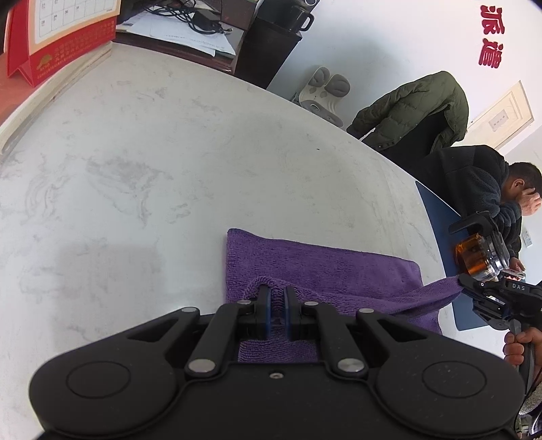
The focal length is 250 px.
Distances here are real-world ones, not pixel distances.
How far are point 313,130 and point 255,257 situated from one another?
0.281m

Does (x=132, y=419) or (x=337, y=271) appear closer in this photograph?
(x=132, y=419)

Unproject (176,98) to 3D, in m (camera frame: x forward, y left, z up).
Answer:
(0.284, 0.134, 0.175)

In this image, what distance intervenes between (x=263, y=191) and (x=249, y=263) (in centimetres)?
9.3

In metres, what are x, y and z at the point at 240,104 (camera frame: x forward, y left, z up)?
(0.344, 0.056, 0.190)

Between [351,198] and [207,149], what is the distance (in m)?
0.223

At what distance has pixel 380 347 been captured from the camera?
0.228 ft

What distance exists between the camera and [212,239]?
0.222 meters

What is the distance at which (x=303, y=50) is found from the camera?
1473 millimetres

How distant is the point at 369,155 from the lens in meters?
0.492

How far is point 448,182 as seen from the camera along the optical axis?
2.579ft

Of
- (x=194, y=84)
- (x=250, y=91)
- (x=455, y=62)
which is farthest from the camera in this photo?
(x=455, y=62)

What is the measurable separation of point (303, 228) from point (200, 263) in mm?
129

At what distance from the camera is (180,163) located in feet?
0.792

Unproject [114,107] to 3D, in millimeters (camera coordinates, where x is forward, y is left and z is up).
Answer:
(226, 192, 145)

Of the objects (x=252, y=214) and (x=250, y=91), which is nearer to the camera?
(x=252, y=214)

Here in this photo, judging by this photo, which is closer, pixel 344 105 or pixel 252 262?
pixel 252 262

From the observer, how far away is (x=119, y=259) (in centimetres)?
17.0

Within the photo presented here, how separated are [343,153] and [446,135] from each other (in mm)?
1102

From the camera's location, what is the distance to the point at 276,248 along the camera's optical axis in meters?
0.252

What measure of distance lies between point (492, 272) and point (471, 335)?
0.520ft

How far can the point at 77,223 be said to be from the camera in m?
0.160

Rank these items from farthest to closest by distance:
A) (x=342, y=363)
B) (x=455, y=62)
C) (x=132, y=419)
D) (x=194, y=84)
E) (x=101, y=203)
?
(x=455, y=62) > (x=194, y=84) > (x=101, y=203) > (x=342, y=363) > (x=132, y=419)
